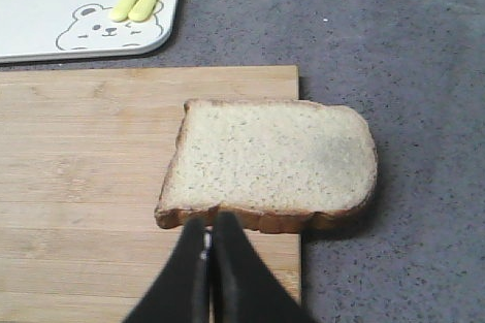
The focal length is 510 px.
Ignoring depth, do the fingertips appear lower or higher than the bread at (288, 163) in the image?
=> lower
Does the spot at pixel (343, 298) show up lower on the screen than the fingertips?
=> yes
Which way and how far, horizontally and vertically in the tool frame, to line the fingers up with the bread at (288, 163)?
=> right: 4.9 cm / down: 7.6 cm
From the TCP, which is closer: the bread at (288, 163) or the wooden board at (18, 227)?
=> bread
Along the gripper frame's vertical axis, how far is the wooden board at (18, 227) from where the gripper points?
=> down: 12.1 cm
